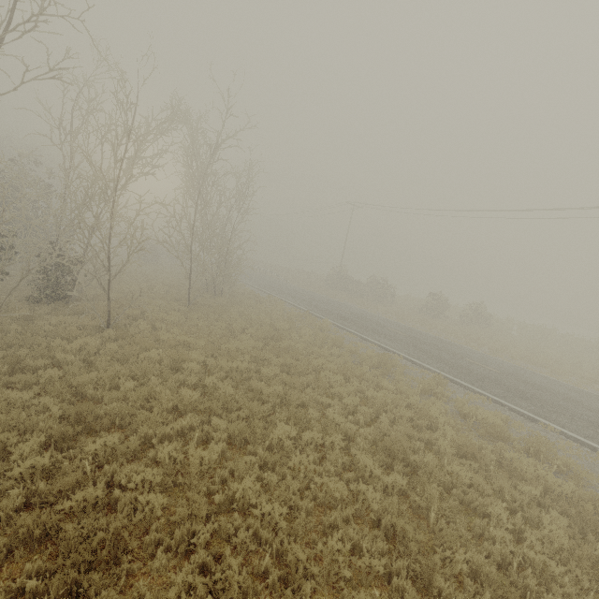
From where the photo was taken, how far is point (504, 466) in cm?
790

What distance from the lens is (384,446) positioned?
8.09m

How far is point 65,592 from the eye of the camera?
3.80 m

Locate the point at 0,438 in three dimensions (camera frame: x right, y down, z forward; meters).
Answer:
(-5.54, 2.57, 5.55)

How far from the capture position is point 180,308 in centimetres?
1753

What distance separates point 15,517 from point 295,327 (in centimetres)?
1460

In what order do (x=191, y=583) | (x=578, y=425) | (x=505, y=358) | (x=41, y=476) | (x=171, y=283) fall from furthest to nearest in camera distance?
(x=171, y=283) > (x=505, y=358) > (x=578, y=425) > (x=41, y=476) > (x=191, y=583)

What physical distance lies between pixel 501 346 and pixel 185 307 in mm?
21078

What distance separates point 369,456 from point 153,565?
4461mm

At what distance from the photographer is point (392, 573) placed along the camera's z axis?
4.68 meters

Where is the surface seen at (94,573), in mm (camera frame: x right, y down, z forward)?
(-2583, 3458, 3783)

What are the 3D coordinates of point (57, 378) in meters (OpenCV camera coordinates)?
(-6.53, 2.13, 8.08)

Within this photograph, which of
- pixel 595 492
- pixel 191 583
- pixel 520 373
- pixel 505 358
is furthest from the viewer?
pixel 505 358

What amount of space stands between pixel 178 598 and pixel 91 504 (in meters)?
2.02

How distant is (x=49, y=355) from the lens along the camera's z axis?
989 centimetres

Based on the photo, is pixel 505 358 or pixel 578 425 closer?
pixel 578 425

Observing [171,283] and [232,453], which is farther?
[171,283]

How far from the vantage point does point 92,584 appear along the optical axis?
385cm

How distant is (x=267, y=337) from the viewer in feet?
49.1

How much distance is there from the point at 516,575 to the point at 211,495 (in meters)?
5.35

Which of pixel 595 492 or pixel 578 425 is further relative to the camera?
pixel 578 425

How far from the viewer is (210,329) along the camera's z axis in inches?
563
